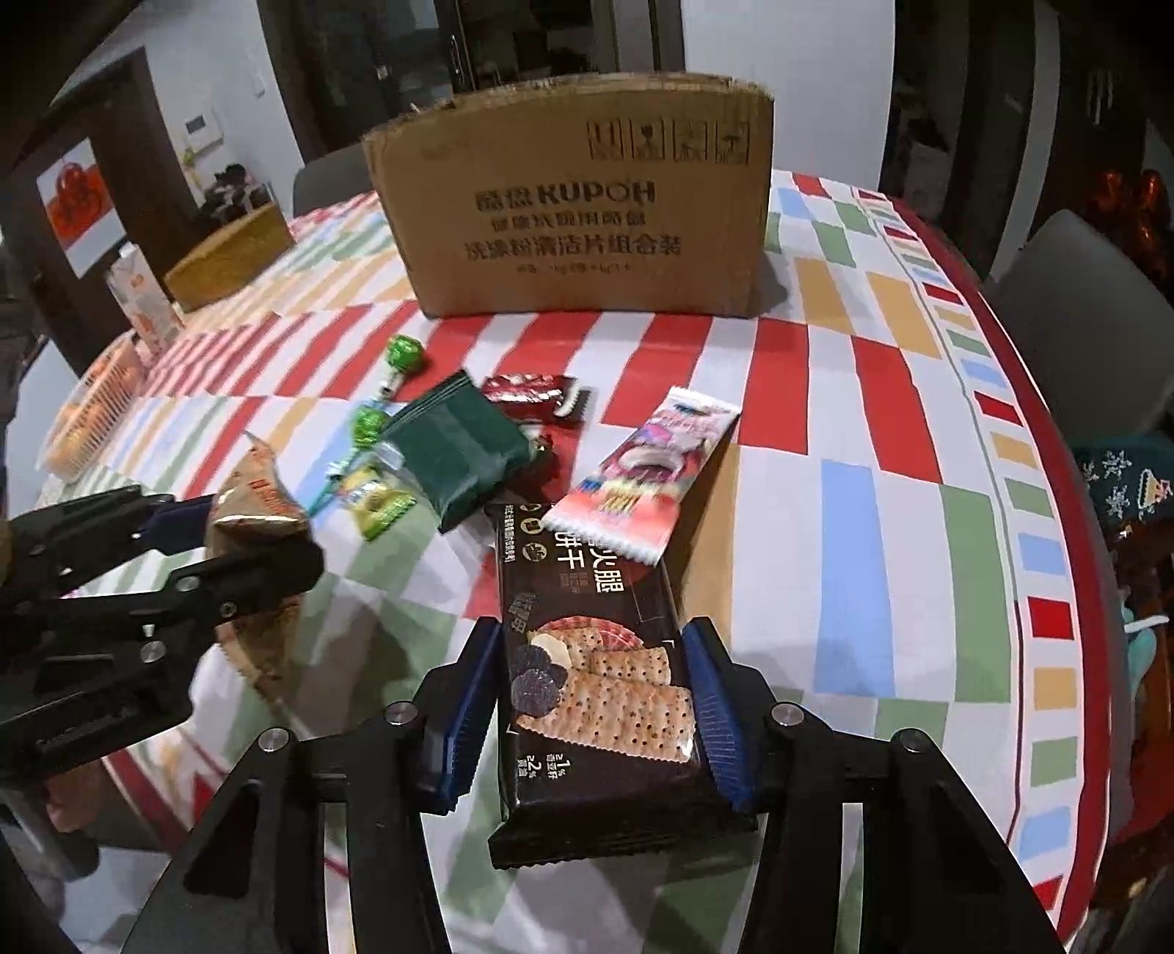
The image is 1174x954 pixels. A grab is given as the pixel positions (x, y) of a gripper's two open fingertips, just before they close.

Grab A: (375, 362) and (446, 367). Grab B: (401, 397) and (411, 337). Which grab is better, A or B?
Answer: A

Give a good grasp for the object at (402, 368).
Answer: [[384, 352], [433, 380]]

